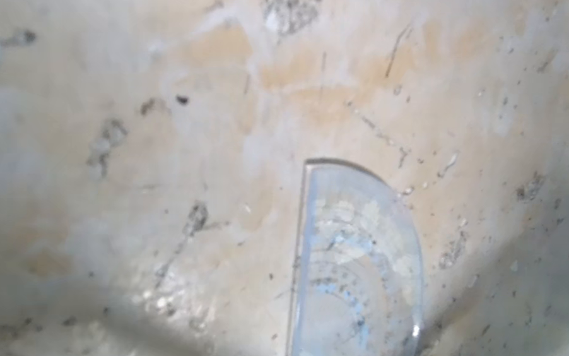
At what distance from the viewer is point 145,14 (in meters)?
0.070

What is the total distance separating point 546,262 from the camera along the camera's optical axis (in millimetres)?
213

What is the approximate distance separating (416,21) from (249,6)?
51mm

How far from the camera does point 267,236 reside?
0.311 feet

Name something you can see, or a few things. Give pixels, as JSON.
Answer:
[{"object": "clear semicircular protractor", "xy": [352, 303]}]

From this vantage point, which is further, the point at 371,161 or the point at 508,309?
the point at 508,309

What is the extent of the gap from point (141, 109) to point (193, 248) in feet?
0.089

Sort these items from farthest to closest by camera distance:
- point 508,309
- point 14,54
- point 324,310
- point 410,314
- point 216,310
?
1. point 508,309
2. point 410,314
3. point 324,310
4. point 216,310
5. point 14,54

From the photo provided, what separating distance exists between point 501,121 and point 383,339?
0.264ft

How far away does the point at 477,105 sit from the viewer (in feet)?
0.467

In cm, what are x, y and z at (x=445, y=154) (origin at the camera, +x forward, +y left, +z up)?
(13.6, -4.8, 0.6)

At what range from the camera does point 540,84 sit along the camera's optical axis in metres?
0.168

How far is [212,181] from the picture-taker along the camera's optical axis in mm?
83

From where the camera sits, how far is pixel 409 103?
0.120 meters

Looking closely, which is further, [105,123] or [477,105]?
[477,105]

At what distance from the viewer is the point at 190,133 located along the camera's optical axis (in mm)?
79

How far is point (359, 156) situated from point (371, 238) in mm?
24

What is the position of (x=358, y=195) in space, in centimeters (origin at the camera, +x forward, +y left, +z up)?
(11.3, -1.9, -0.5)
